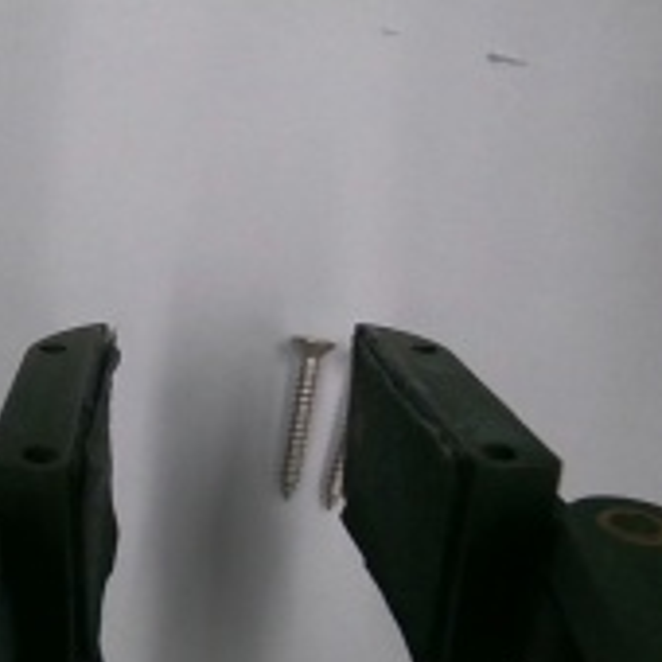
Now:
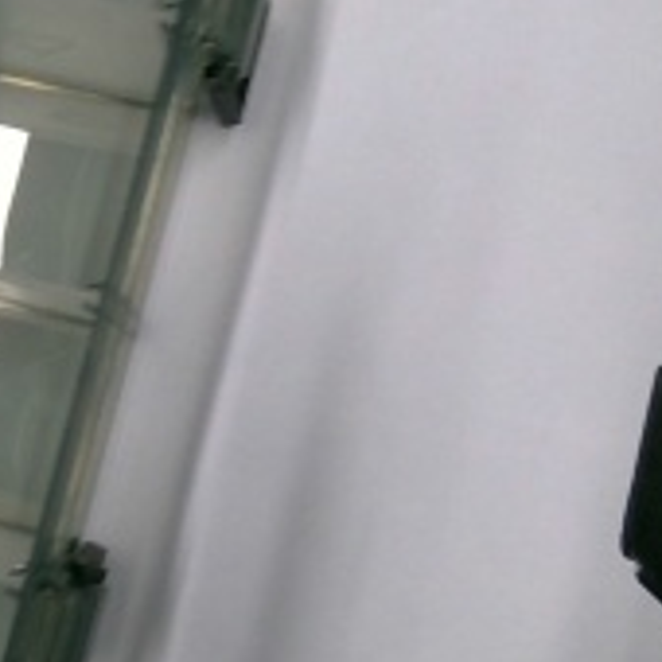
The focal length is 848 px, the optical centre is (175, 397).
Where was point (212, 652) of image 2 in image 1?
out of view
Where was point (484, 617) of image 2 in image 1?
out of view
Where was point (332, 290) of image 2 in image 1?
out of view
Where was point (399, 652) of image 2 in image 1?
out of view
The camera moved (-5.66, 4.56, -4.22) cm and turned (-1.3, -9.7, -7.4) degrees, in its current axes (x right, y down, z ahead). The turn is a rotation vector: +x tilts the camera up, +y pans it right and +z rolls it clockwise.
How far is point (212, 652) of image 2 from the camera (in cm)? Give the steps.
Match in image 1: out of view, so can't triangulate
Estimated depth: about 17.6 cm
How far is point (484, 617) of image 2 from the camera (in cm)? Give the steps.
Match in image 1: out of view, so can't triangulate
Estimated depth: about 16.9 cm
